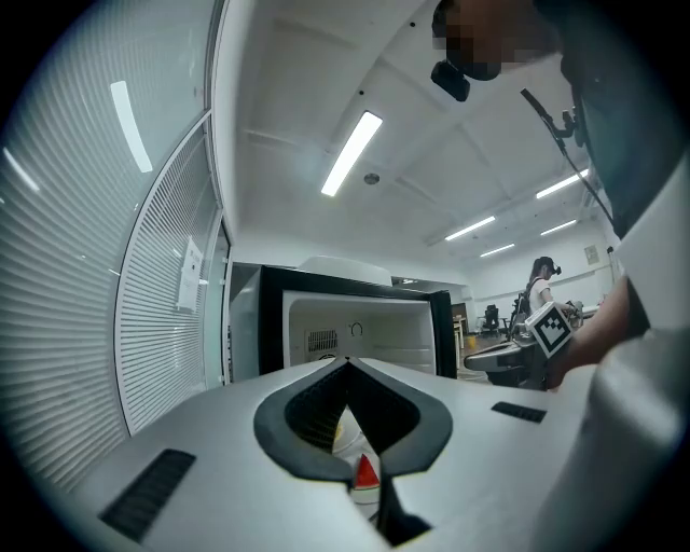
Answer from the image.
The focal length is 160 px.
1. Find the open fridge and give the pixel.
(355, 322)
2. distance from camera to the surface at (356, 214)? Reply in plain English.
The range from the camera to the surface at (356, 214) is 344cm.
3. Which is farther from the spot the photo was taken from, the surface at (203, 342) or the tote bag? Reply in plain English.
I don't see the tote bag anywhere in the frame.
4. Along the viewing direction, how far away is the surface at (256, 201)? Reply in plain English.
Relative to the camera, the surface at (256, 201) sits at a depth of 269cm.
